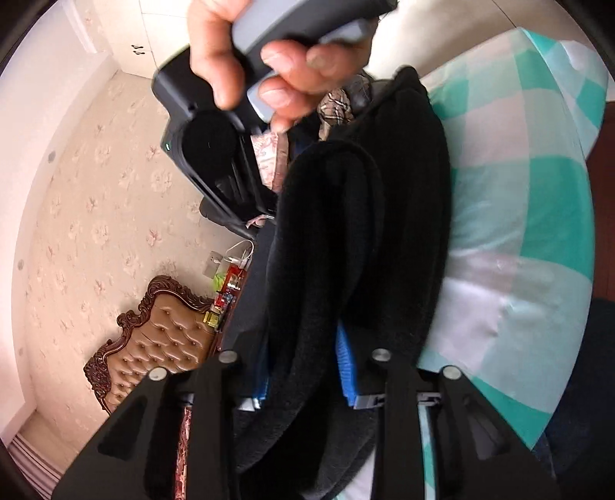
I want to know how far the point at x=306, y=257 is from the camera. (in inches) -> 3.9 inches
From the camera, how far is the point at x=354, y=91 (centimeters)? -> 76.3 centimeters
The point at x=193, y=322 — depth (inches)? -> 55.6 inches
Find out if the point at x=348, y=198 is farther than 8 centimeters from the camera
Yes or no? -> Yes
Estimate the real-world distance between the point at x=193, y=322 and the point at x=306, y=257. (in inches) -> 62.0 inches
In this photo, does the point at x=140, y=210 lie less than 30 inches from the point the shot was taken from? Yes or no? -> No
